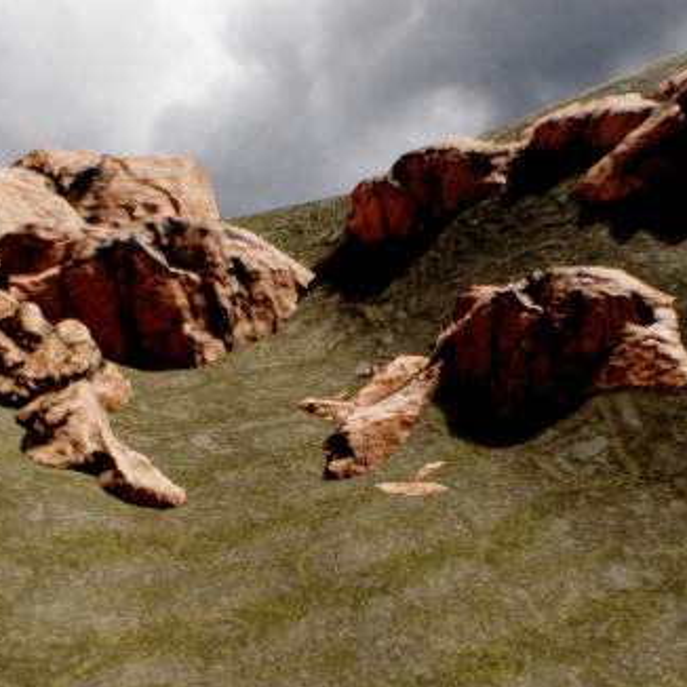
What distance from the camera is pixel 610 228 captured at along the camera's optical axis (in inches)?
879

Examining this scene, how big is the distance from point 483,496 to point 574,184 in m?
14.7

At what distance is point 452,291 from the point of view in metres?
25.3

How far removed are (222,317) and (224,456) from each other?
368 inches

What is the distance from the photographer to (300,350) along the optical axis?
26.6 m

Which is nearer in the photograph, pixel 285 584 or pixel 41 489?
pixel 285 584

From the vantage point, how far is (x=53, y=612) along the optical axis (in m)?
12.9

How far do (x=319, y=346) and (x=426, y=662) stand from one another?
16.2 metres

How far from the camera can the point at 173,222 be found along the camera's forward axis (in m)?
29.6

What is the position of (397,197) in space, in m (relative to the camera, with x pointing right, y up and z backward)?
(2.43, 6.22, -31.24)

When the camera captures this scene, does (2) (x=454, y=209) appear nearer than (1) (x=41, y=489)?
No

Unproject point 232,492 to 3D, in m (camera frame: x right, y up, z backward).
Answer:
(-2.90, -3.97, -17.41)

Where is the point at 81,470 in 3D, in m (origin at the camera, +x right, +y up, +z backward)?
(-6.94, -3.45, -17.70)

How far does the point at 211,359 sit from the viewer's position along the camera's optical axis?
26.6 meters

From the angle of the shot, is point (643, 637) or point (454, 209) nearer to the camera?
point (643, 637)

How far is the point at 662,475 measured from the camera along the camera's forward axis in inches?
565

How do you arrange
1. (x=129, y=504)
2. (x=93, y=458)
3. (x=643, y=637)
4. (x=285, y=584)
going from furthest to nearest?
(x=93, y=458)
(x=129, y=504)
(x=285, y=584)
(x=643, y=637)

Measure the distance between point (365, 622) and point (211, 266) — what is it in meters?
18.8

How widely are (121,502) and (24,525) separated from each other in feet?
7.61

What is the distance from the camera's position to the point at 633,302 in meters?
18.3

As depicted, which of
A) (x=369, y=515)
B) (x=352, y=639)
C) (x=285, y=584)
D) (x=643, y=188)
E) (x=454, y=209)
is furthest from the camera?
(x=454, y=209)

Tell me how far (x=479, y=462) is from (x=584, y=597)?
5169 mm

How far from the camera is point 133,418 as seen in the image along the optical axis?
2157 cm
